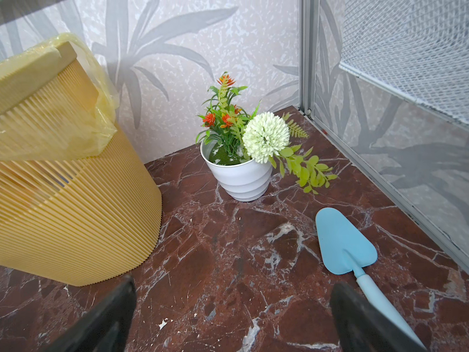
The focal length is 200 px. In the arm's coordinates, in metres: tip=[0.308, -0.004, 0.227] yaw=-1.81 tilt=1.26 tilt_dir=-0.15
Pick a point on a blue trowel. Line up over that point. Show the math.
Blue trowel: pixel (343, 243)
Going straight down, the gripper lands at: (275, 350)
Offset right in the picture ≈ 0.120 m
Offset up in the picture ≈ 0.111 m
Picture right, in the arm's axes = (cos(yaw), sin(yaw)) = (cos(-1.81), sin(-1.81)) = (-0.237, -0.972)
Picture up, in the arm's axes = (-sin(yaw), cos(yaw)) = (0.972, -0.237)
Move = offset right × picture right + offset up × picture up = 0.120 × (-0.237, -0.972) + 0.111 × (0.972, -0.237) = (0.079, -0.143) m
Target = tip + move = (0.308, -0.004) + (0.079, -0.143) = (0.387, -0.147) m
Length of the move = √(0.079² + (-0.143)²) = 0.163 m
Lined up before moving (within 0.02 m)? 0.163 ≥ 0.02, so no
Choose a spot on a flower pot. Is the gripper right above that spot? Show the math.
Flower pot: pixel (239, 179)
Going straight down, the gripper lands at: (275, 350)
Offset right in the picture ≈ -0.018 m
Offset up in the picture ≈ 0.197 m
Picture right, in the arm's axes = (cos(yaw), sin(yaw)) = (cos(-1.81), sin(-1.81)) = (-0.237, -0.972)
Picture up, in the arm's axes = (-sin(yaw), cos(yaw)) = (0.972, -0.237)
Move = offset right × picture right + offset up × picture up = -0.018 × (-0.237, -0.972) + 0.197 × (0.972, -0.237) = (0.196, -0.029) m
Target = tip + move = (0.308, -0.004) + (0.196, -0.029) = (0.504, -0.033) m
Length of the move = √(0.196² + (-0.029)²) = 0.198 m
Lined up (within 0.02 m)? 0.198 ≥ 0.02, so no
